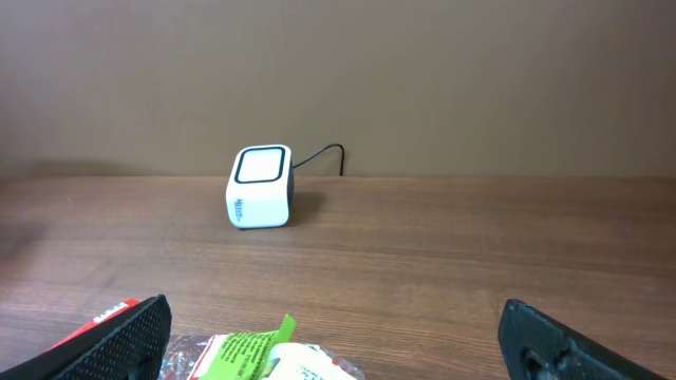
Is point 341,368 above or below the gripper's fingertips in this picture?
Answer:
below
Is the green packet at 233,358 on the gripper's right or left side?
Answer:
left
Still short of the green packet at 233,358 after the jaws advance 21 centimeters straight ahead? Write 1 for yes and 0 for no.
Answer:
0
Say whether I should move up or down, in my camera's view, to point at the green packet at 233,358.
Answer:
down
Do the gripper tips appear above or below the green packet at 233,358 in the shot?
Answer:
above
